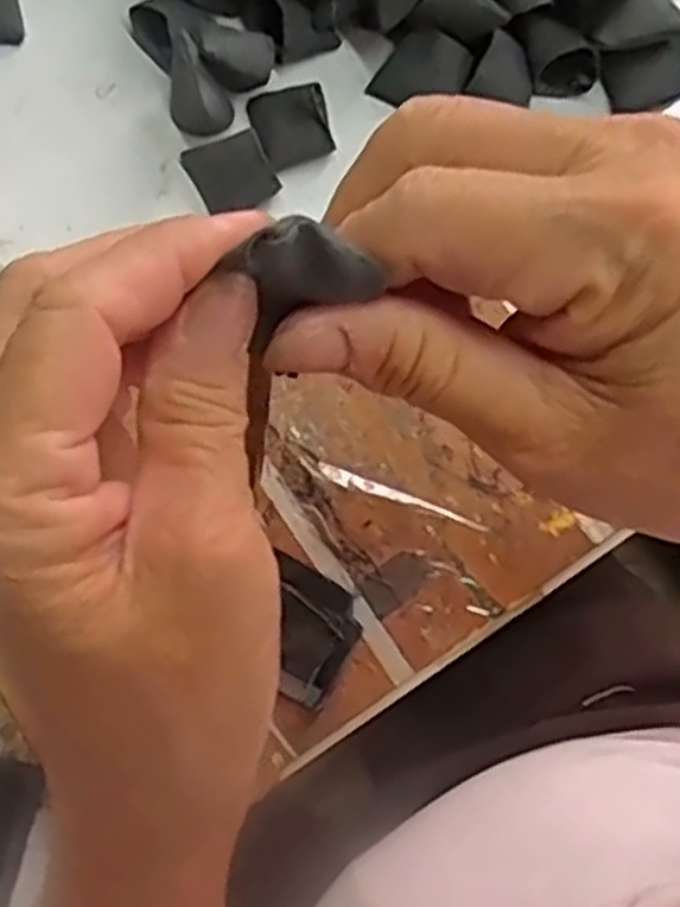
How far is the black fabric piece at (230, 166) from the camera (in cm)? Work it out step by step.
Edge pixels: (214, 140), (249, 209)
True size ≈ 3.7 cm
Apparent size = √((249 - 214)² + (209 - 140)²) = 77 px
Focal length ≈ 900 px
Distance = focal length · true size / apparent size = 900 · 3.7 / 77 = 43.2 cm
